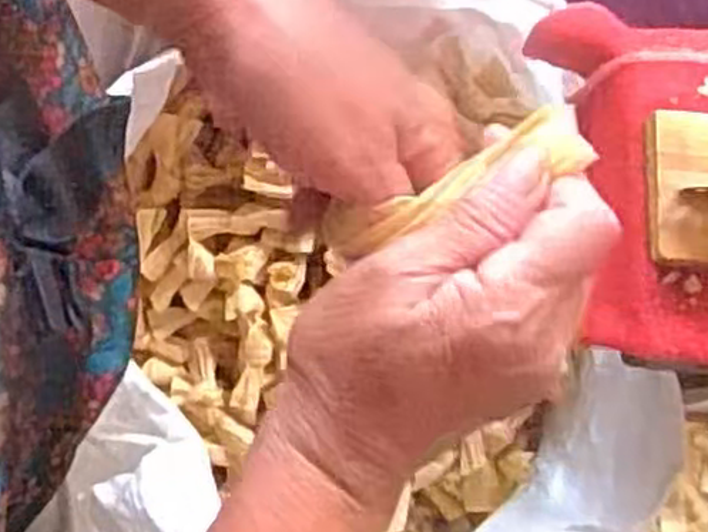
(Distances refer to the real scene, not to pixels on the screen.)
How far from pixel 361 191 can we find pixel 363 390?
61mm

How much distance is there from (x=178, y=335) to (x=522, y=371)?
36.4 centimetres

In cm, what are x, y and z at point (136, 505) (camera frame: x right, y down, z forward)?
(-11.2, 12.1, 51.7)

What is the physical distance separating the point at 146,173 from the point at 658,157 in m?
0.317

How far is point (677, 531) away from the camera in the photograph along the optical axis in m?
0.786

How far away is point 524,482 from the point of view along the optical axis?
0.611m

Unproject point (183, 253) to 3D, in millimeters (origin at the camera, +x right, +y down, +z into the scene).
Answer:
(-105, -9, 597)

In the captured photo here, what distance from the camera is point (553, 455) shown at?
60.2 centimetres

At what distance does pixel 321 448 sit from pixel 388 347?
0.043 m

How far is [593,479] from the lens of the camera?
563mm

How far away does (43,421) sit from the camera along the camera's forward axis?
0.361m

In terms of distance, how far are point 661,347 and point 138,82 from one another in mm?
268

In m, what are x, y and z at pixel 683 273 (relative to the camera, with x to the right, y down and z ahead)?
(0.130, 0.002, 0.395)

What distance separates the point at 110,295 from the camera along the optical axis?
450 millimetres

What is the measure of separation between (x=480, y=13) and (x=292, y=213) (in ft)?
0.528

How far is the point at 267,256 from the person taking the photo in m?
0.594

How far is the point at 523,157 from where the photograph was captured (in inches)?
11.72

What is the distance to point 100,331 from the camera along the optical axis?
0.452 metres
